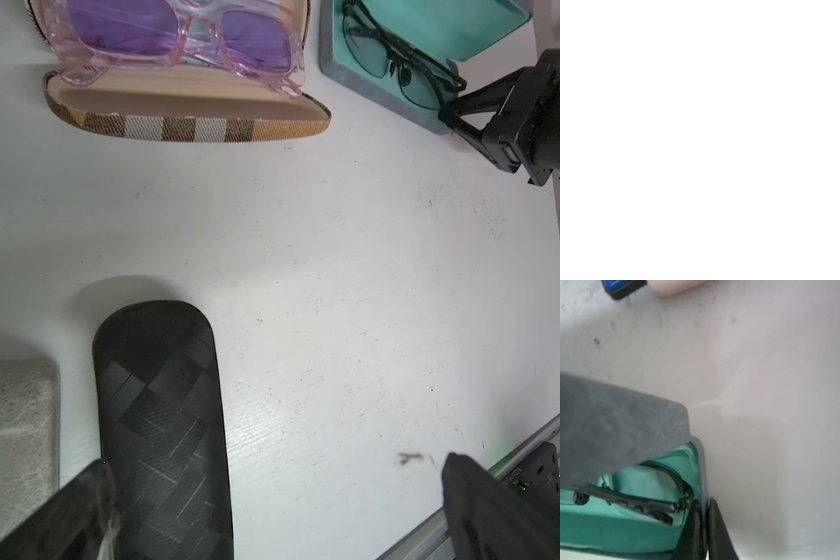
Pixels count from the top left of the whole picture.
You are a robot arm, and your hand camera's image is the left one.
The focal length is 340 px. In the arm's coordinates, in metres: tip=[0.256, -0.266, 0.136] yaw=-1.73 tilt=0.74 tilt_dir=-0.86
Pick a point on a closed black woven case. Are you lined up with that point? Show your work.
Closed black woven case: pixel (160, 430)
Spot straight below the gripper: (193, 398)
Offset right in the image ~ -0.016 m
Offset up in the image ~ -0.013 m
Image right, in the arm's axes = (cos(yaw), sin(yaw)) = (cos(-1.73), sin(-1.73)) = (-0.159, -0.987)
Image up, in the arm's axes = (-sin(yaw), cos(yaw)) = (0.987, -0.159)
Move = offset right * image right + offset up * image up = -0.016 * (-0.159, -0.987) + (-0.013) * (0.987, -0.159) = (-0.010, 0.018) m
Target = tip + move = (0.256, -0.266) + (-0.010, 0.018) = (0.246, -0.248) m
Distance to move = sqrt((-0.010)**2 + 0.018**2) = 0.021 m
Lined up (within 0.02 m)? 0.021 >= 0.02, so no
